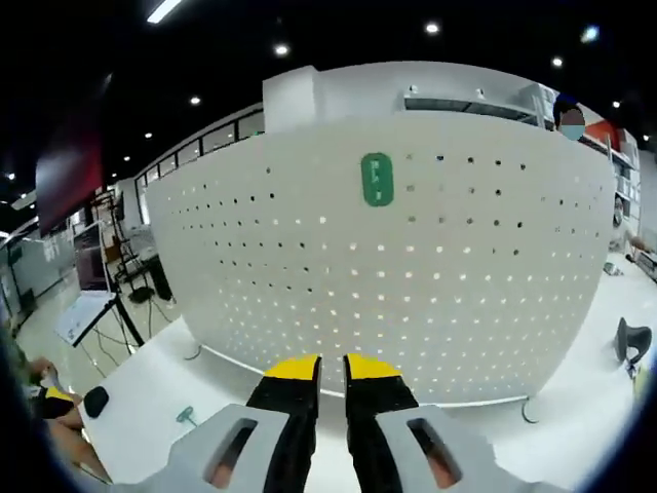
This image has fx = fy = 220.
Is the pegboard at (462, 277) further back in the scene than the spot at pixel (384, 356)? no
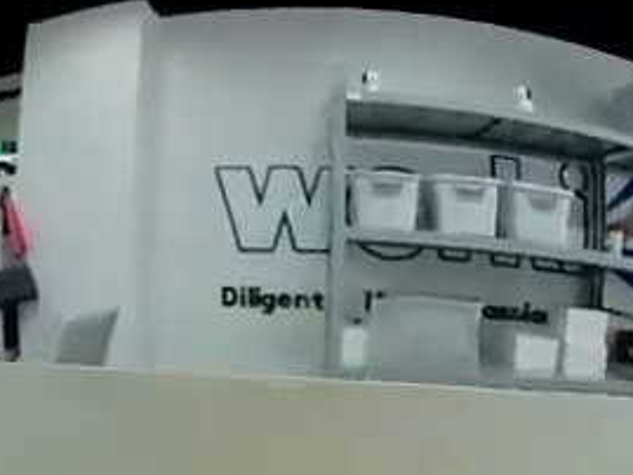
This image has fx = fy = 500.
Is the spot at pixel (88, 396) further back in the scene than the spot at pixel (125, 191)? no
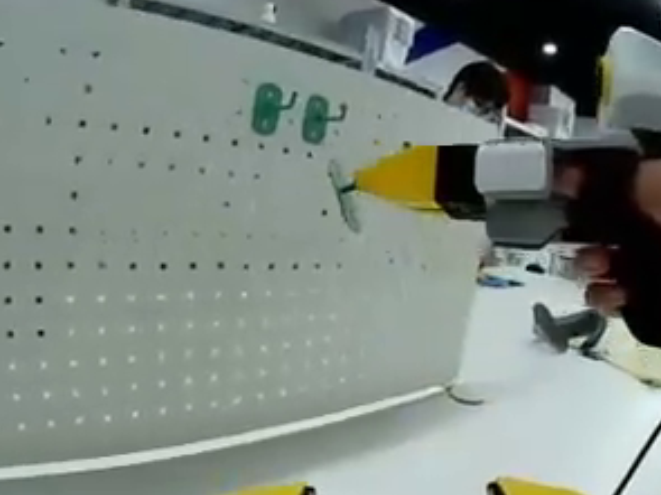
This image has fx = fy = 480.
Is the white bench at (406, 467) further back in the scene than the spot at pixel (169, 225)? yes
